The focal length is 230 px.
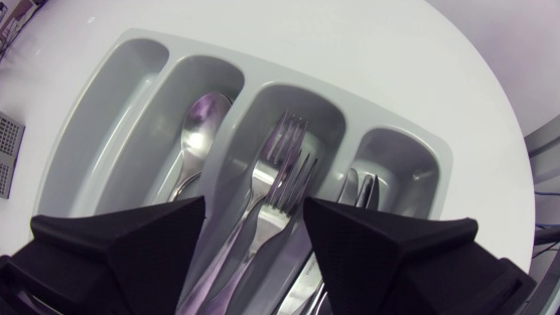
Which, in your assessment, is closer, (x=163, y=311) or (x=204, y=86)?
(x=163, y=311)

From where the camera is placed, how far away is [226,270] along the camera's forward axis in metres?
0.15

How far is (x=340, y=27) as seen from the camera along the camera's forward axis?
8.39 inches

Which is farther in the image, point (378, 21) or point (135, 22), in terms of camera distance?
point (135, 22)

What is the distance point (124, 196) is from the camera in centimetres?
14.3

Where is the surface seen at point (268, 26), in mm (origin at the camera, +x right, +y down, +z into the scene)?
(-10, -140, 217)

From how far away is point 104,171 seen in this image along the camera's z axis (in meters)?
0.12

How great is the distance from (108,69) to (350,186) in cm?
23.1

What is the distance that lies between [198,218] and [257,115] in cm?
7.4

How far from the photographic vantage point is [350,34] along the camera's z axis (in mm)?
210

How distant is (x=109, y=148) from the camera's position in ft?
0.60

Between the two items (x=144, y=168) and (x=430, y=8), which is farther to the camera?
(x=430, y=8)

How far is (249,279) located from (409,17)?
0.33 m

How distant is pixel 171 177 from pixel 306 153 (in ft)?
0.36

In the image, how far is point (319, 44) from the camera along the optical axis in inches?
8.15

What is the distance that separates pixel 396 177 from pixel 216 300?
0.16m

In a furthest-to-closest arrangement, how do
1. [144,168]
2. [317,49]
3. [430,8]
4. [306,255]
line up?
[430,8] → [317,49] → [144,168] → [306,255]

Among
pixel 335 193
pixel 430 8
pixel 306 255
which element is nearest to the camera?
pixel 335 193

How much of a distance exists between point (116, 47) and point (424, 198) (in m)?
0.27

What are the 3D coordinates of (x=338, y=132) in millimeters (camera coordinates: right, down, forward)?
(34, -14, 128)

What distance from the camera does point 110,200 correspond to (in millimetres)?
130

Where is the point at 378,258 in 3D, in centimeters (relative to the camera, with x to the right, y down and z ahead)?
(2.7, 2.8, 5.4)

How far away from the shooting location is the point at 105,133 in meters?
0.18
